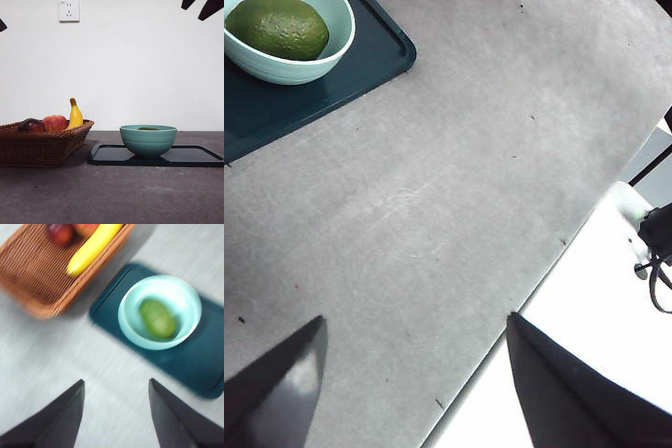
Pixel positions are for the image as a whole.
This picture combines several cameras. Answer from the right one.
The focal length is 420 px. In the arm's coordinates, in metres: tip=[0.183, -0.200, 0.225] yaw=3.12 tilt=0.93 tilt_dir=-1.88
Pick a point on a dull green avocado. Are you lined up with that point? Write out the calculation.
Dull green avocado: at (278, 26)
Where the gripper would land if lowered vertically: (313, 407)
Error right in the image ≈ -0.072 m
Error up in the image ≈ 0.274 m
Image right, in the arm's axes = (cos(yaw), sin(yaw)) = (cos(3.12), sin(3.12)) = (-1.000, 0.022)
Image up, in the arm's axes = (-sin(yaw), cos(yaw)) = (-0.022, -1.000)
Move = error right × image right + error up × image up = -0.072 × (-1.000, 0.022) + 0.274 × (-0.022, -1.000) = (0.066, -0.276) m
New position = tip + move = (0.183, -0.200) + (0.066, -0.276) = (0.249, -0.476) m
Distance to move = √(0.066² + (-0.276)²) = 0.284 m
Lined up (within 0.02 m)? 0.284 ≥ 0.02, so no
